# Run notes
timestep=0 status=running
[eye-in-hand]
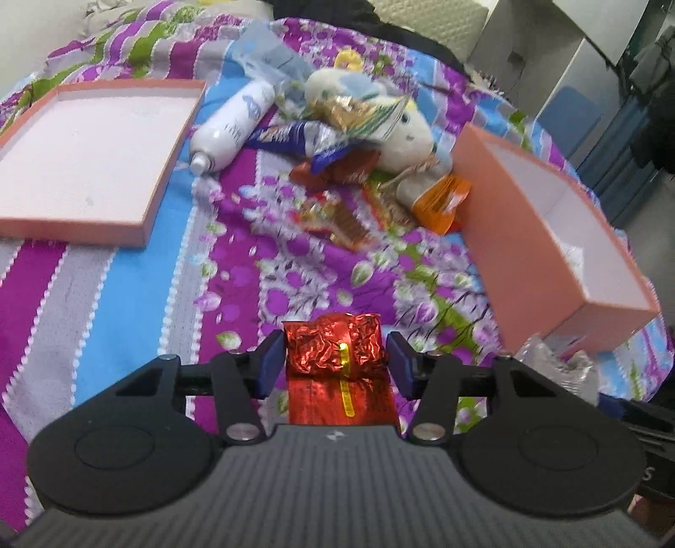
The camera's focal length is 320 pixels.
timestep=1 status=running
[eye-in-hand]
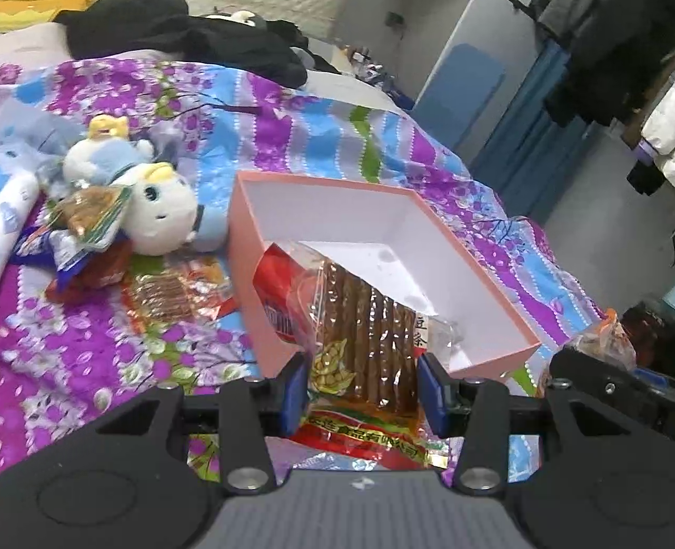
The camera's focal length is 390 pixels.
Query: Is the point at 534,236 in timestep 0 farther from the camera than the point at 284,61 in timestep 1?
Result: no
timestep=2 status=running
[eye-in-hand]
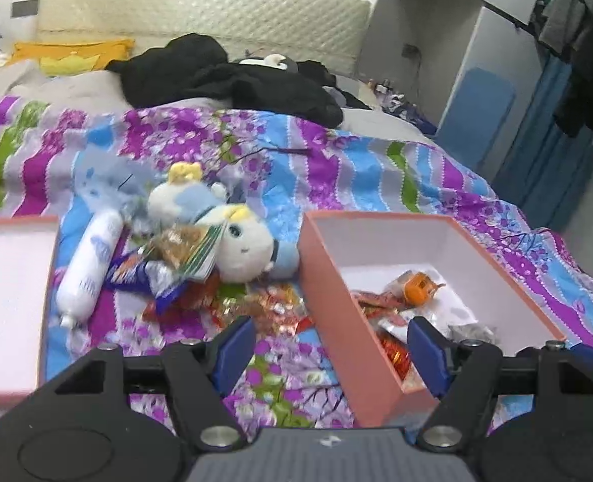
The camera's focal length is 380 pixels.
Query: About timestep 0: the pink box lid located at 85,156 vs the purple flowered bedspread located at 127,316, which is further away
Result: pink box lid
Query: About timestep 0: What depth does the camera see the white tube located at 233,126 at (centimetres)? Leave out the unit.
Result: 33.8
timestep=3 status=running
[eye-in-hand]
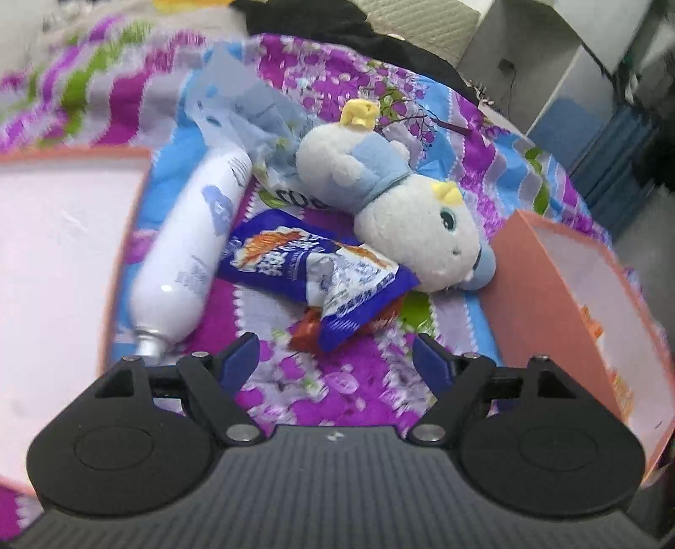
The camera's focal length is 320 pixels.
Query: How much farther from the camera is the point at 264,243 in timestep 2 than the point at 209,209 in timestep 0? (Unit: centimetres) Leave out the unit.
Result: 25.9
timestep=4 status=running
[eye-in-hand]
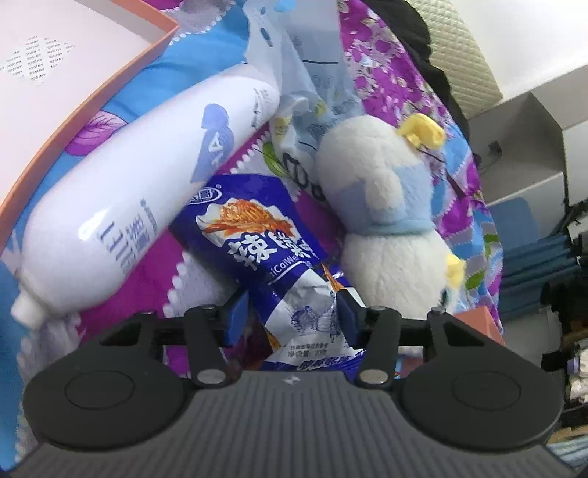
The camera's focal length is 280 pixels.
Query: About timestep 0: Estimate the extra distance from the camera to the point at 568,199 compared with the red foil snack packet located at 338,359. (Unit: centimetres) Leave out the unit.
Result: 38.1
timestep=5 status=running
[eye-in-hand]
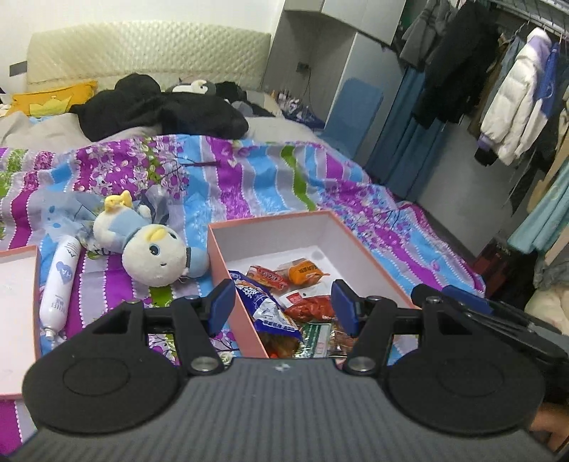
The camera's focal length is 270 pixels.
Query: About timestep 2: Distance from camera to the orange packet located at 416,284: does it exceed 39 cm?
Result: yes
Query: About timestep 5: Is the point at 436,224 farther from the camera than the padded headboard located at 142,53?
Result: yes
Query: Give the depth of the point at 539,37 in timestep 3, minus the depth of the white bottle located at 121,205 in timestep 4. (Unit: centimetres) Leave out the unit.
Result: 121.7
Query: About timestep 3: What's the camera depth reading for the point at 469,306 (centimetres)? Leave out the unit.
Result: 36.1
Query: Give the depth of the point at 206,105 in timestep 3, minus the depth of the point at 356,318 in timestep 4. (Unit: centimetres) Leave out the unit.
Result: 19.6
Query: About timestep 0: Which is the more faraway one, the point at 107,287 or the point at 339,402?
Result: point at 107,287
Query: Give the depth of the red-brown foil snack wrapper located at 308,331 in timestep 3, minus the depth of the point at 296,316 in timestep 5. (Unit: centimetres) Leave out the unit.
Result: -22.0
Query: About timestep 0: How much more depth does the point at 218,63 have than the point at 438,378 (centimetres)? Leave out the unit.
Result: 40.5
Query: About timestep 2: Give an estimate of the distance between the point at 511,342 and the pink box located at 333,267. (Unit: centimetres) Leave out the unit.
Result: 33.7
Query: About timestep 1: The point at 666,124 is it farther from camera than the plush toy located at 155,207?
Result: yes
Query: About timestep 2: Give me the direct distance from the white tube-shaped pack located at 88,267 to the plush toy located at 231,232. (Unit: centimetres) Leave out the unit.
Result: 21.8
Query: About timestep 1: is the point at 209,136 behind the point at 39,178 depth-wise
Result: yes
